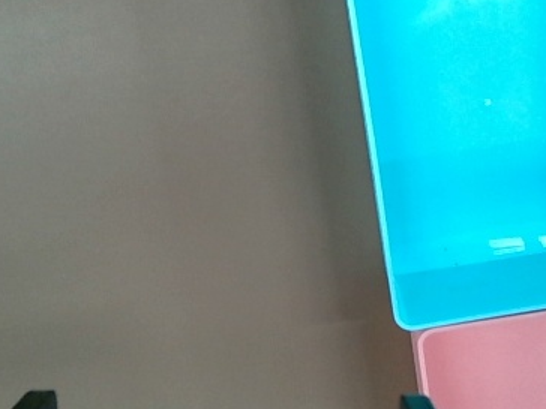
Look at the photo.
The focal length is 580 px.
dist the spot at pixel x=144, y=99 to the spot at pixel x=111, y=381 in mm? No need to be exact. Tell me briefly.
That's roughly 287 mm.

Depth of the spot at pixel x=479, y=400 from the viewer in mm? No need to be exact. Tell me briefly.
Around 585 mm.

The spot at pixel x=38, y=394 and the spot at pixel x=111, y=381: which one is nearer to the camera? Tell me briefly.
the spot at pixel x=38, y=394

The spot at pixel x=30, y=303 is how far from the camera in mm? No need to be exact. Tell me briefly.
It's about 577 mm away.

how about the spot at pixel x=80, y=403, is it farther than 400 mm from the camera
yes

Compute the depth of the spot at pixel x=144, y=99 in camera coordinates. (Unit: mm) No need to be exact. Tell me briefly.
Roughly 532 mm.

